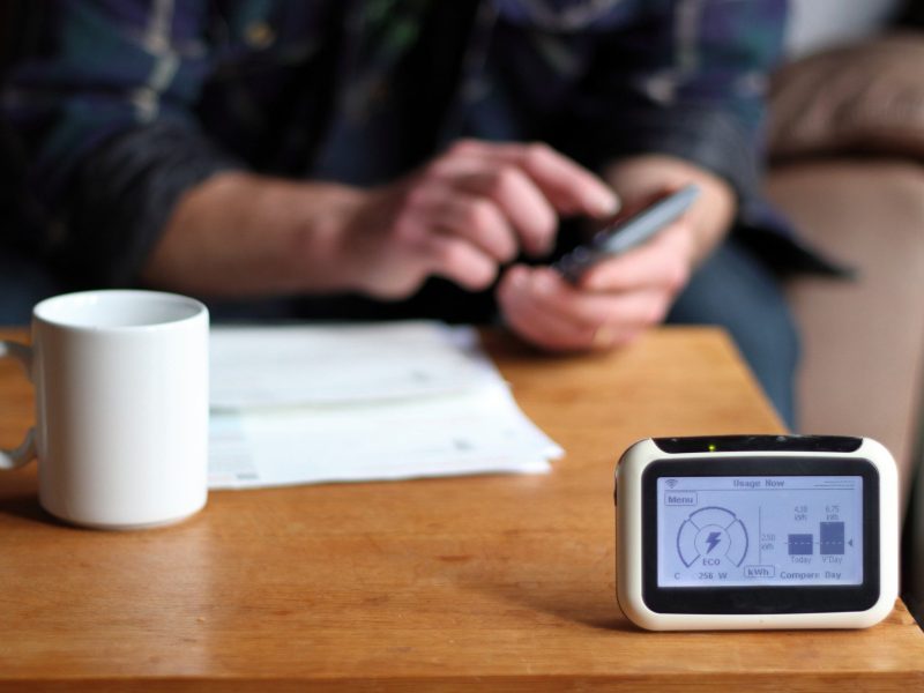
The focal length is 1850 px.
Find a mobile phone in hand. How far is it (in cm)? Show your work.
Pixel: (626, 233)
Edges: (559, 272), (699, 189)
Size in pixels = sqrt((699 - 559)^2 + (272 - 189)^2) = 163 px
Physical size ≈ 10.2 cm
Distance from the camera = focal length * physical size / size in pixels = 1850 * 10.2 / 163 = 115.8 cm
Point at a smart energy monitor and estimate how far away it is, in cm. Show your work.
Pixel: (757, 533)
Edges: (618, 533), (898, 533)
Size in pixels = 898 - 618 = 280 px
Physical size ≈ 12.1 cm
Distance from the camera = focal length * physical size / size in pixels = 1850 * 12.1 / 280 = 79.9 cm
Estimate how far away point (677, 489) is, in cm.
80.4
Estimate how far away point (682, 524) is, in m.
0.804
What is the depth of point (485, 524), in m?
0.915
